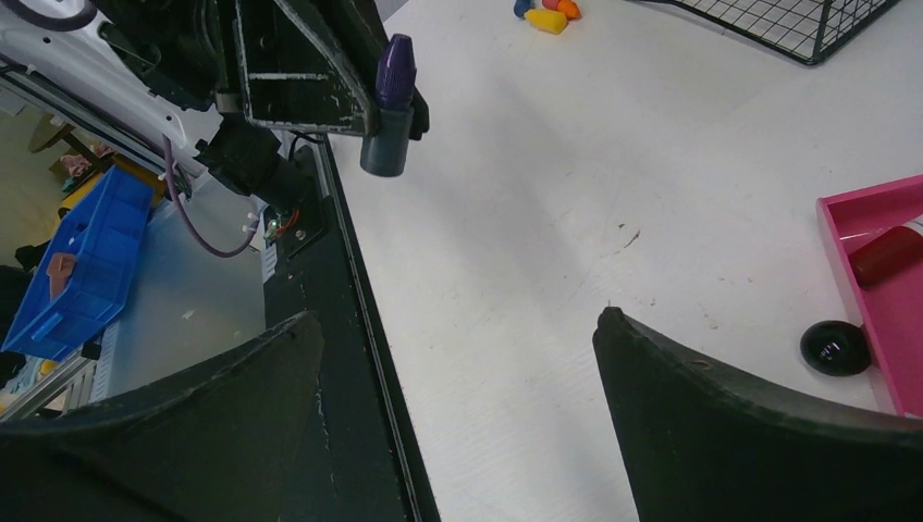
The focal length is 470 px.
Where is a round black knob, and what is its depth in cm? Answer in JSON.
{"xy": [835, 345], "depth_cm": 24.3}
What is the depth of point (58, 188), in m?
2.876
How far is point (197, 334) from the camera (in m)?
0.639
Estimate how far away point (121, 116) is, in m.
0.754
